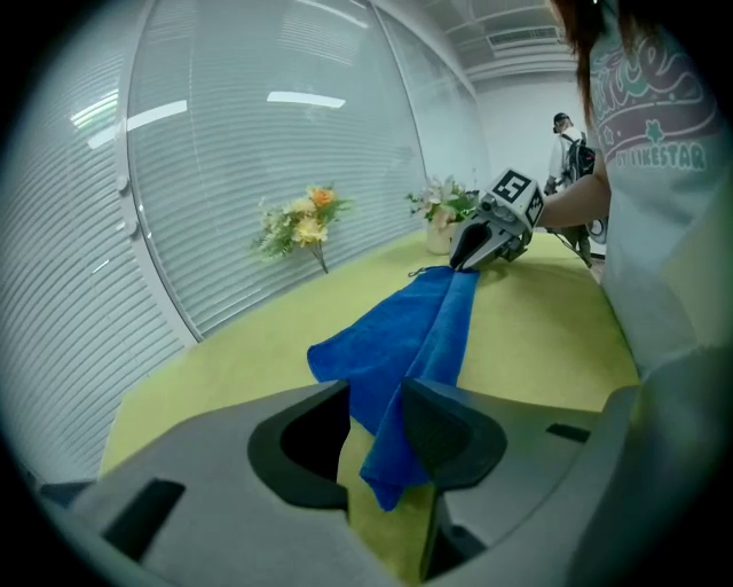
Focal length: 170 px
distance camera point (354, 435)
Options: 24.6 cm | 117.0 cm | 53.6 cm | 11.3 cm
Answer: 11.3 cm
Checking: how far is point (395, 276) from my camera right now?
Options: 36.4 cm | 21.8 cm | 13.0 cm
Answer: 36.4 cm
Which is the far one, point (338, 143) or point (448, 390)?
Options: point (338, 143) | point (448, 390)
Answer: point (338, 143)
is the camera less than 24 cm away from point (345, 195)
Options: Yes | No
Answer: No
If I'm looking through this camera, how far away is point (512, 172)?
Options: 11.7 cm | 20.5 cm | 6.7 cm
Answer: 20.5 cm
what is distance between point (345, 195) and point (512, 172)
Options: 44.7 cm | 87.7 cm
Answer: 44.7 cm
